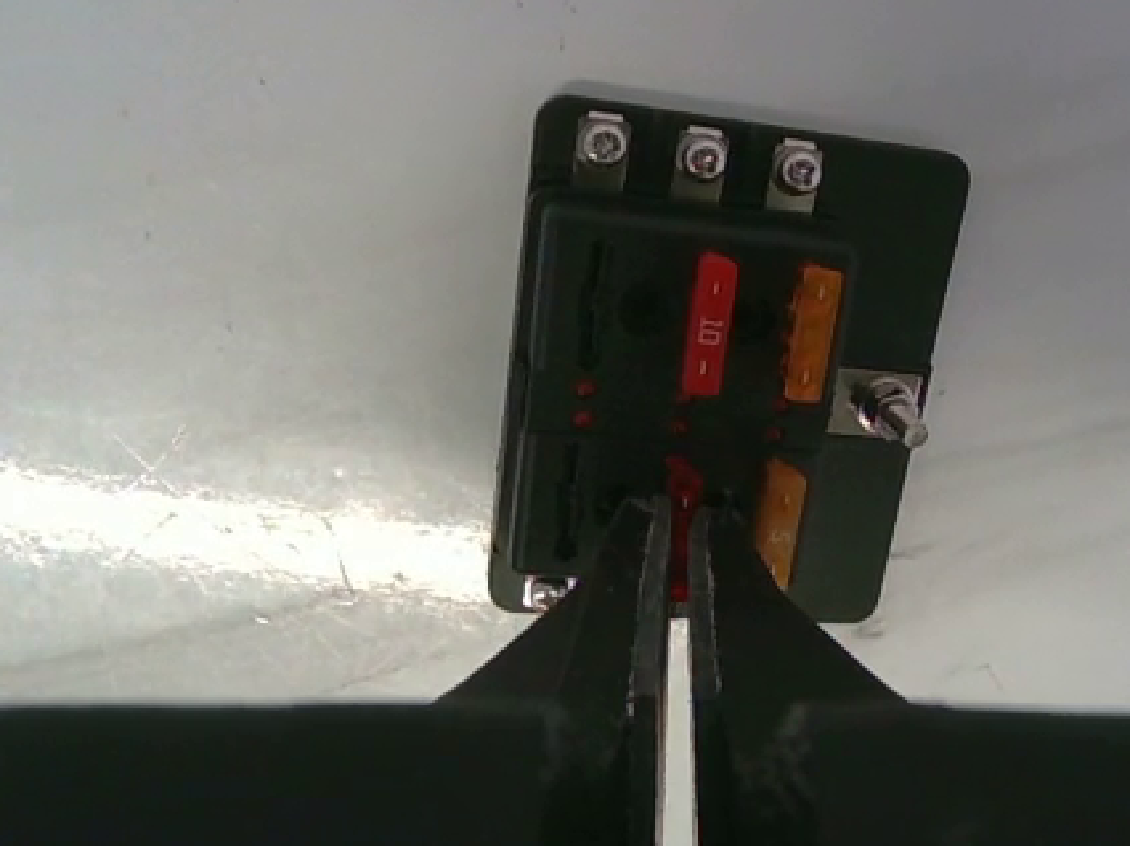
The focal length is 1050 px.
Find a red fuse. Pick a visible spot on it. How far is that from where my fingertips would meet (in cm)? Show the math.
Where the fingertips would meet: at (660, 528), depth ≈ 14.9 cm
Red fuse: at (720, 274), depth ≈ 15.0 cm
Forward = object depth − fingertip depth = 15.0 − 14.9 = 0.1 cm
Right of the fingertips ≈ 0.9 cm
Down from the fingertips ≈ -3.6 cm
Distance = √(forward² + right² + down²) = √(0.1² + 0.9² + (-3.6)²) = 3.7 cm
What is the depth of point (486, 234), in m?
0.160
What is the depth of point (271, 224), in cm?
15.3
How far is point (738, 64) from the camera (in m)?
0.159
